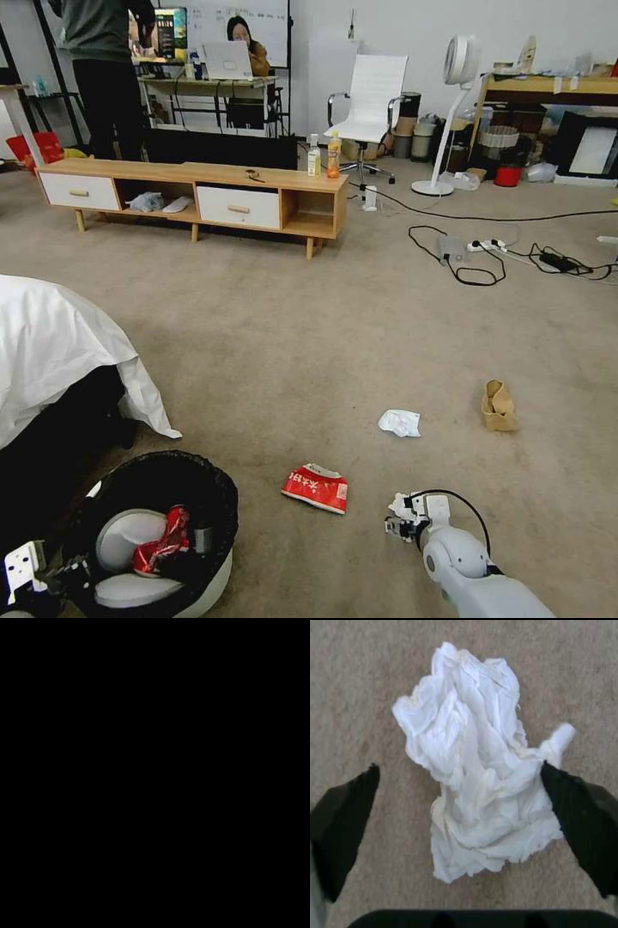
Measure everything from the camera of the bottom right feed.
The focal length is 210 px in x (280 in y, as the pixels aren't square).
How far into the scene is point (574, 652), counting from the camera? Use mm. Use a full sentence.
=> In this image, the depth of point (574, 652) is roughly 163 millimetres.
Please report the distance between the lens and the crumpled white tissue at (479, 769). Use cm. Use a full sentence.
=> Along the camera's viewing axis, the crumpled white tissue at (479, 769) is 11.5 centimetres out.
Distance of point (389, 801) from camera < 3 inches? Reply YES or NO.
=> NO.
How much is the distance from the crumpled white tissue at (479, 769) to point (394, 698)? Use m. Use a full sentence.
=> The actual distance between the crumpled white tissue at (479, 769) and point (394, 698) is close to 0.073 metres.
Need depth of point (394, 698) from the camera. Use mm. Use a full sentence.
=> The distance between the lens and point (394, 698) is 141 millimetres.
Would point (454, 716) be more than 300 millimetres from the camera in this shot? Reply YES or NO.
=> NO.
